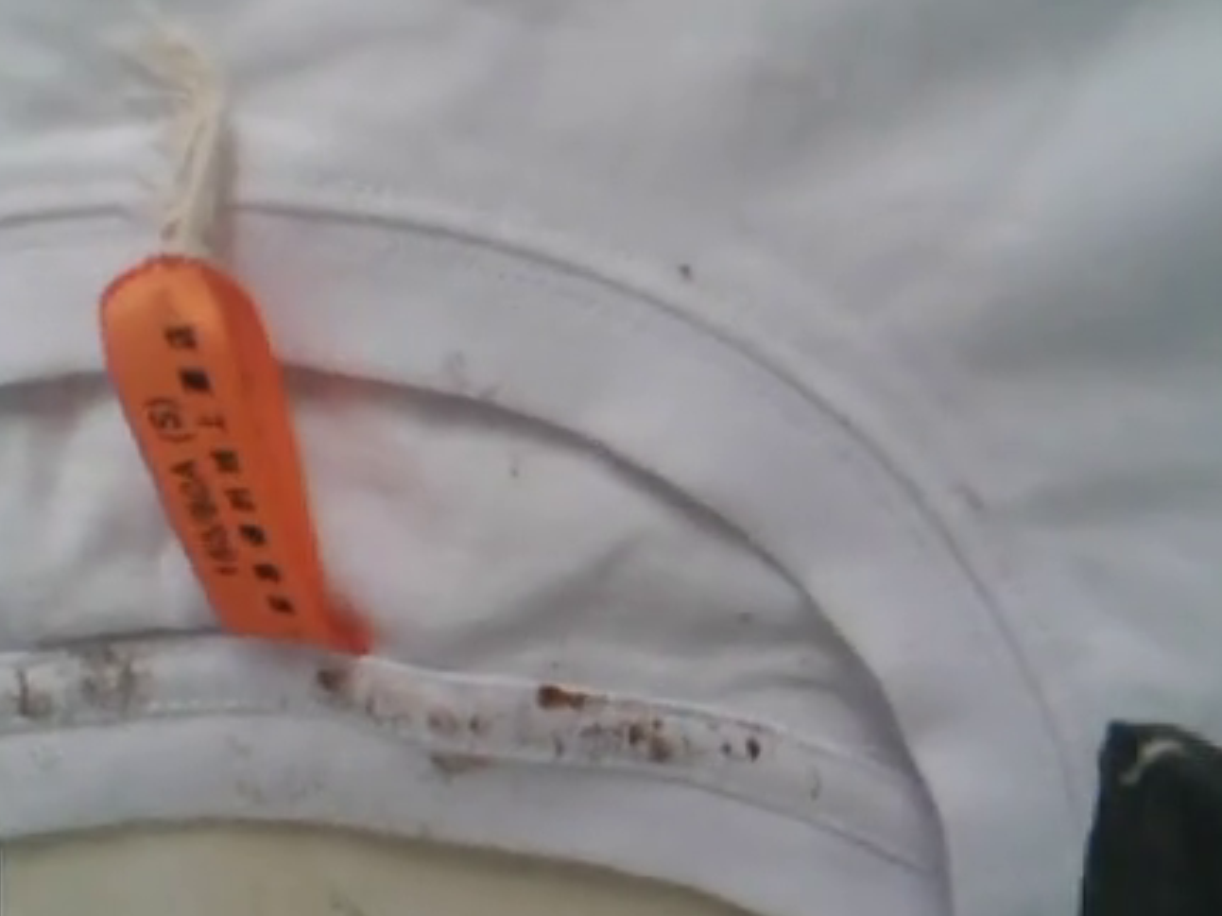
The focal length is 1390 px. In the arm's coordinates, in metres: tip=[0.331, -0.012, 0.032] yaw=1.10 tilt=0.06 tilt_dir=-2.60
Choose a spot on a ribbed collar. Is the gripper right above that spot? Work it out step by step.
Ribbed collar: pixel (571, 772)
Spot straight below the gripper: (565, 605)
Offset right in the picture ≈ 0.001 m
Offset up in the picture ≈ -0.023 m
Picture right, in the arm's axes = (cos(yaw), sin(yaw)) = (cos(1.10), sin(1.10)) = (0.454, 0.891)
Picture up, in the arm's axes = (-sin(yaw), cos(yaw)) = (-0.891, 0.454)
Move = offset right × picture right + offset up × picture up = 0.001 × (0.454, 0.891) + (-0.023) × (-0.891, 0.454) = (0.021, -0.010) m
Target = tip + move = (0.331, -0.012) + (0.021, -0.010) = (0.352, -0.022) m
Length of the move = √(0.021² + (-0.010)²) = 0.023 m
Lined up (within 0.02 m)? 0.023 ≥ 0.02, so no
